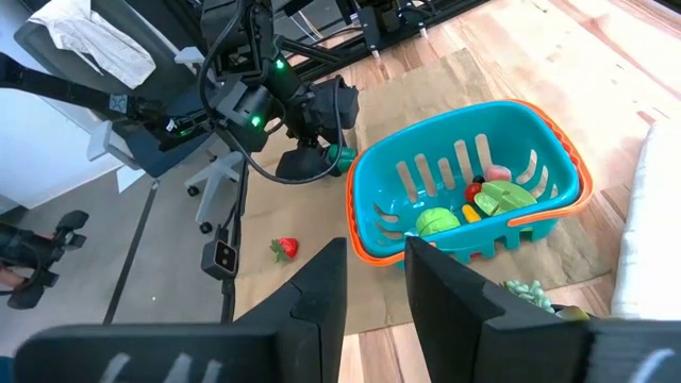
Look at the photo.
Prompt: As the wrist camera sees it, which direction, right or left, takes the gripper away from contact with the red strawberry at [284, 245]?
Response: Right.

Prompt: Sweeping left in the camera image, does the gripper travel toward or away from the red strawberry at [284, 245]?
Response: Toward.

